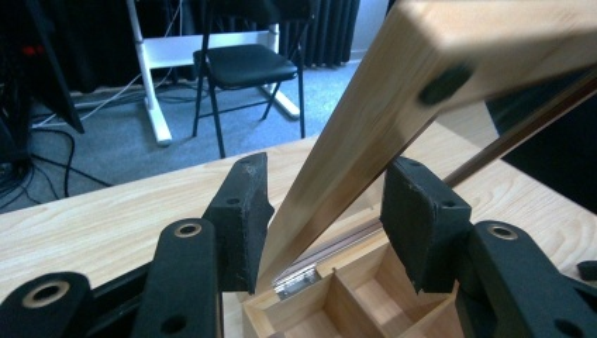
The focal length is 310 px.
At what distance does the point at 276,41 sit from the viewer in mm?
1763

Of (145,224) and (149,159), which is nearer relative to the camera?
(145,224)

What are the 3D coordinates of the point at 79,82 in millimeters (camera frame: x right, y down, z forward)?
(-1235, -490, 1708)

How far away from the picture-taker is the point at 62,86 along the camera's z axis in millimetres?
1170

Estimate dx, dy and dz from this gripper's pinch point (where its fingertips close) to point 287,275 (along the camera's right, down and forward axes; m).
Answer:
(-0.018, 0.078, 0.132)

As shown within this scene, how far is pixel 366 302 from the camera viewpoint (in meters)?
0.306

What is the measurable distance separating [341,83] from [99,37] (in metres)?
1.522

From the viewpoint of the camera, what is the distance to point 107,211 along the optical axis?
1.233ft

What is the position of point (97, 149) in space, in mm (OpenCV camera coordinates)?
(-924, -89, 1396)

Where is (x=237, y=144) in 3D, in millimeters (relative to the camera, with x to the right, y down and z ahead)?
(-301, -122, 1503)

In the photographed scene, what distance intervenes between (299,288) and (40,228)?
0.317m

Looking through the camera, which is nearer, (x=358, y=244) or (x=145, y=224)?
(x=358, y=244)

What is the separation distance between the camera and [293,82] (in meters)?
2.112

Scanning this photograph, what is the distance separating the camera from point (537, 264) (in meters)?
0.058

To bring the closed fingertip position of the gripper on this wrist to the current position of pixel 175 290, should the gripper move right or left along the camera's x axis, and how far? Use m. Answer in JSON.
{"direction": "left", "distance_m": 0.031}

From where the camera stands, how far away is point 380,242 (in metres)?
0.283

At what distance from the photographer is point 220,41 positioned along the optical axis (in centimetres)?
163.3

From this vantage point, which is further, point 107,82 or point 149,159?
point 107,82

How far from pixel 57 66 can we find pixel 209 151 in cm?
64.8

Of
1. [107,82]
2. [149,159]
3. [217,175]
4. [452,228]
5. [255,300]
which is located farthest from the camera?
[107,82]

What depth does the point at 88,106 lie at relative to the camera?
64.51 inches

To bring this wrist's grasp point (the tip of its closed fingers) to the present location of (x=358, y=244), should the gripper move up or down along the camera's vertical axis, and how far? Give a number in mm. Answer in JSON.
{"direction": "down", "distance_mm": 61}

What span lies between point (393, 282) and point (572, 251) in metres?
0.279

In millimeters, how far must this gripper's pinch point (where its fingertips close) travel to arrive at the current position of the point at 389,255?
211

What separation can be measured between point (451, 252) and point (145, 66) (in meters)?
1.716

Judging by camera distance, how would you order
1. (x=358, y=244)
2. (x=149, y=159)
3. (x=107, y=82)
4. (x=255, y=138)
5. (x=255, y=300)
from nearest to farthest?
1. (x=255, y=300)
2. (x=358, y=244)
3. (x=149, y=159)
4. (x=255, y=138)
5. (x=107, y=82)

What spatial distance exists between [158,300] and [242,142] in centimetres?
149.4
